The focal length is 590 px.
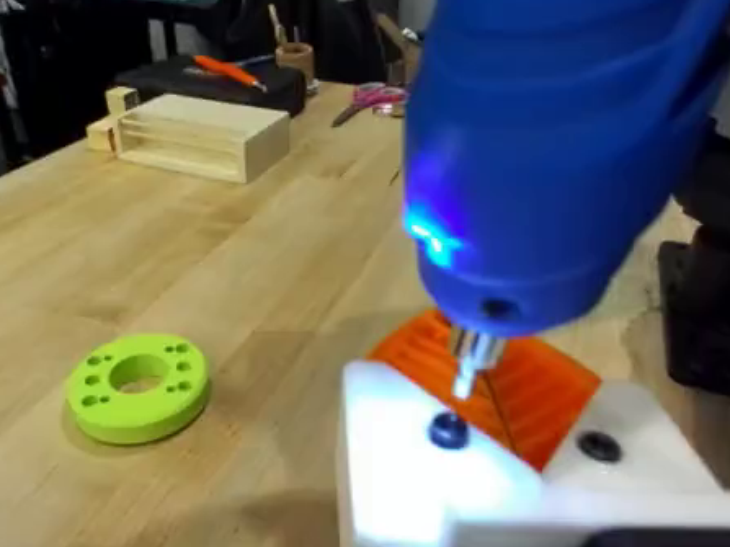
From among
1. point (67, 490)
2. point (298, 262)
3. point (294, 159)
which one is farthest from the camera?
point (294, 159)

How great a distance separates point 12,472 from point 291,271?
26.5 centimetres

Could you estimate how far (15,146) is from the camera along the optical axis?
7.347 ft

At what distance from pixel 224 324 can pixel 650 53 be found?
0.411 metres

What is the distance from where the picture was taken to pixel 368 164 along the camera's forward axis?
0.736 metres

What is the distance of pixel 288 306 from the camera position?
0.479 m

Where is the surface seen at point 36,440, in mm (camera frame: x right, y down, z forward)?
(-201, 102, 349)

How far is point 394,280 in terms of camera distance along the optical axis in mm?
520

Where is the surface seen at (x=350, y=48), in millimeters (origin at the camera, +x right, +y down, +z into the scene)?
(-41, -602, 1595)

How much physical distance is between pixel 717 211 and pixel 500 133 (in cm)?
39.1

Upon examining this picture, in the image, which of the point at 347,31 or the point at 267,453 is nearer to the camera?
the point at 267,453

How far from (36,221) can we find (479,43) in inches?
23.84

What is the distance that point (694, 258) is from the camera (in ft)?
1.559

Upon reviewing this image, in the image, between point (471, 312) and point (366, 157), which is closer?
point (471, 312)

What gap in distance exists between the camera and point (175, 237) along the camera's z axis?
564mm

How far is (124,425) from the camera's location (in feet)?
1.112

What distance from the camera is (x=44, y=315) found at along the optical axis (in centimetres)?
45.1

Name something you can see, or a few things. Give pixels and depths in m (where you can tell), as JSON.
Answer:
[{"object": "wooden block", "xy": [195, 136], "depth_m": 0.686}, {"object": "white holder", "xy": [484, 477]}, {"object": "dark screw", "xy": [446, 431]}, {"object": "lime-green ring", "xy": [137, 384]}]
